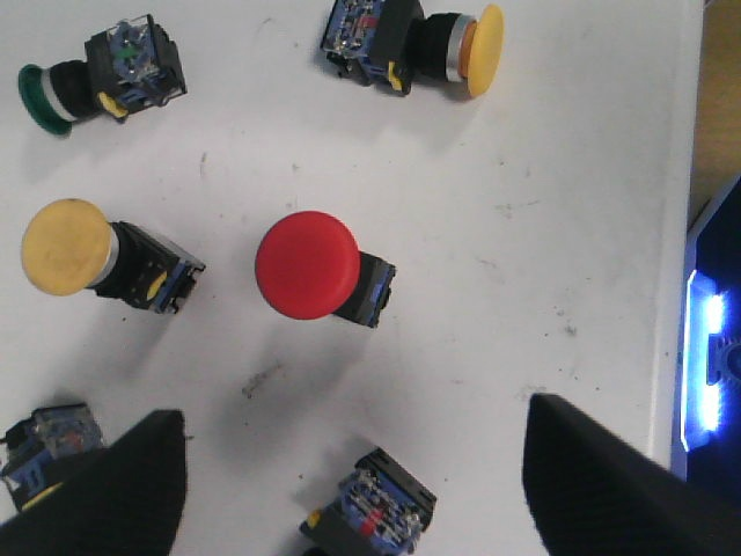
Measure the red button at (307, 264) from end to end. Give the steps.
True size ≈ 3.7 cm
Endpoints: (307, 211), (307, 319)
Size in the image = 319 - 211 = 108 px
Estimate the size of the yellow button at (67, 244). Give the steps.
True size ≈ 3.7 cm
Endpoints: (67, 199), (67, 294)
Size in the image = 294 - 199 = 95 px
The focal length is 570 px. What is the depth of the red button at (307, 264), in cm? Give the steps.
Distance from the camera = focal length × true size / size in the image = 570 × 3.7 / 108 = 19.5 cm
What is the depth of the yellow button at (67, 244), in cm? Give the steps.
Distance from the camera = focal length × true size / size in the image = 570 × 3.7 / 95 = 22.2 cm
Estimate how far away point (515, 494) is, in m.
0.23
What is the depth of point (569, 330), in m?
0.24
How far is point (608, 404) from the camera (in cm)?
23.1
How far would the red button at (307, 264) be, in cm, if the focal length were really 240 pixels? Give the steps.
Distance from the camera = focal length × true size / size in the image = 240 × 3.7 / 108 = 8.2 cm
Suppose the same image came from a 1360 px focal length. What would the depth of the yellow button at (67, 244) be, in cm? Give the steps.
Distance from the camera = focal length × true size / size in the image = 1360 × 3.7 / 95 = 53.0 cm
